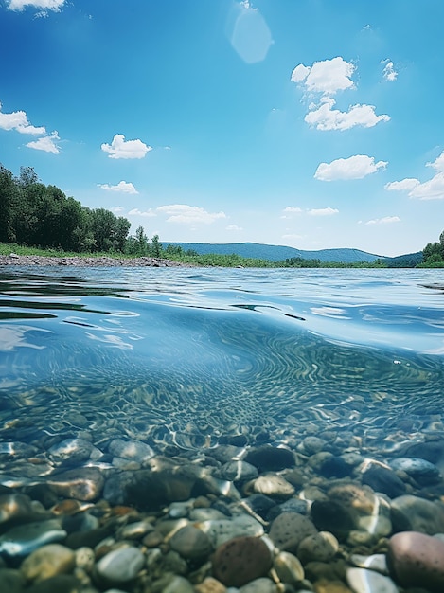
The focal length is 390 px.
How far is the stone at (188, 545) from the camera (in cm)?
43.5
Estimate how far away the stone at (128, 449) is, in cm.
64.0
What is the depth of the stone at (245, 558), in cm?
41.4
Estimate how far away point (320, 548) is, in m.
0.436
